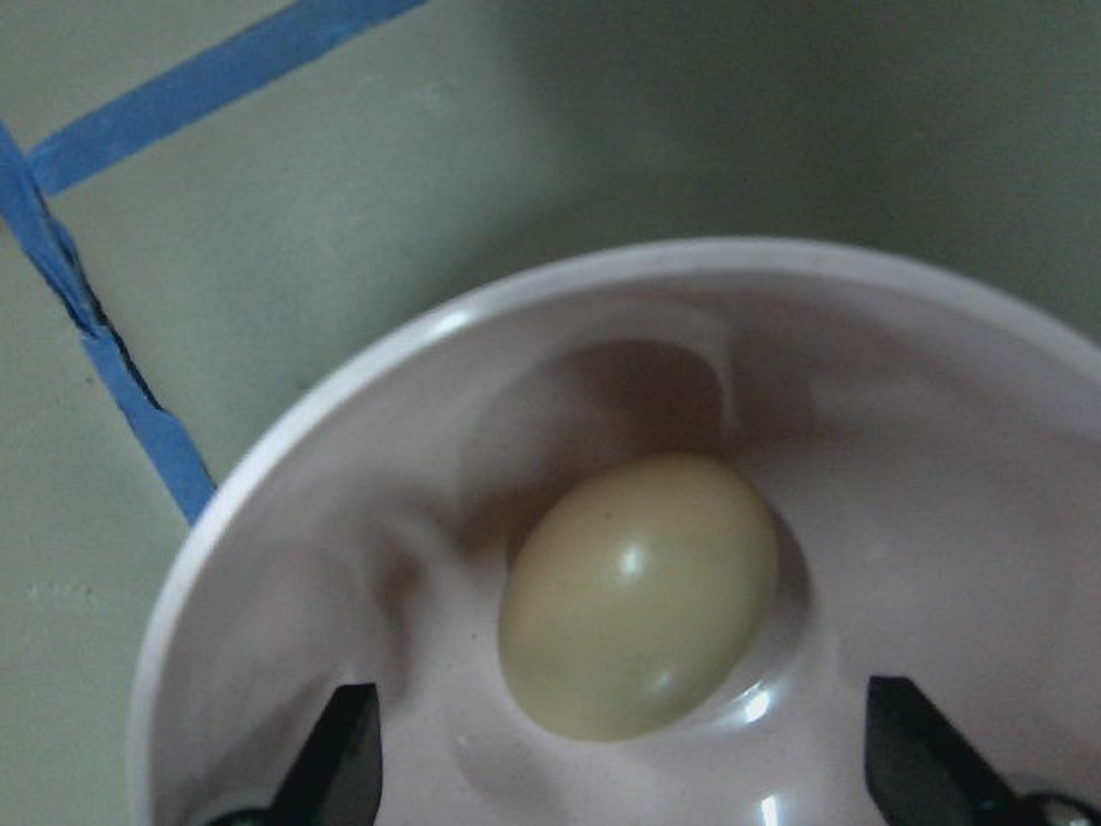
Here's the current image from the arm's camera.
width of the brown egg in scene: 5.6 cm
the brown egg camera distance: 13.1 cm
